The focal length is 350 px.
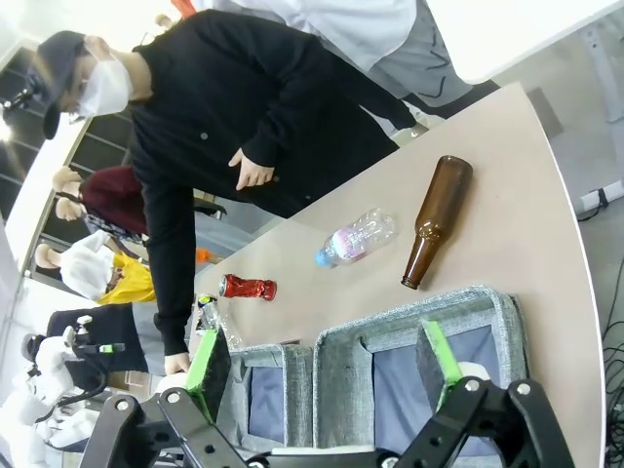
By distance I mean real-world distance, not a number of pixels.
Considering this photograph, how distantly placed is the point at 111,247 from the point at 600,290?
9.909 ft

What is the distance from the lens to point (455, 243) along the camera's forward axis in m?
0.48

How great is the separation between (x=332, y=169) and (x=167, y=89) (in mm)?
424

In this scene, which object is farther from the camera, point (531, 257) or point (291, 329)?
point (291, 329)

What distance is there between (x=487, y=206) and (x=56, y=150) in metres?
6.68

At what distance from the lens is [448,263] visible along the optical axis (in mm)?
478

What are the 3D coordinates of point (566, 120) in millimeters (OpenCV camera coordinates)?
(1126, -545, 1217)

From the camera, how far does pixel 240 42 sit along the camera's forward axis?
0.61 meters

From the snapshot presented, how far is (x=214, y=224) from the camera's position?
2.27 metres

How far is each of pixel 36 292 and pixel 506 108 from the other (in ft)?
20.45

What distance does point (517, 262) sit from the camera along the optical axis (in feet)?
1.29

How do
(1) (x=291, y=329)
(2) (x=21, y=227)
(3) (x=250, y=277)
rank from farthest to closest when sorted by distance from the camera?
(2) (x=21, y=227) → (3) (x=250, y=277) → (1) (x=291, y=329)

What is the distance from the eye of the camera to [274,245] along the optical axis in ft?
2.95

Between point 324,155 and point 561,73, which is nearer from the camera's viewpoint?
point 324,155

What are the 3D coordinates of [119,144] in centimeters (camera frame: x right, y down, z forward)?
(-361.0, -184.1, 576.5)

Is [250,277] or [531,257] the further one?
[250,277]

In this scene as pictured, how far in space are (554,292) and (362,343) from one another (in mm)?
298

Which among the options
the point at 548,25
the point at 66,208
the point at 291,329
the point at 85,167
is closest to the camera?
the point at 548,25

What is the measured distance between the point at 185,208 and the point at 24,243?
18.365 ft

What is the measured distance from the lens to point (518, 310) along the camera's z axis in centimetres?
36.5

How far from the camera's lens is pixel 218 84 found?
0.64 m

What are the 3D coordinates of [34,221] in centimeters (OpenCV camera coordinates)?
(-461.9, -35.9, 459.5)

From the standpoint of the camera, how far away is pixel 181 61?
618 millimetres
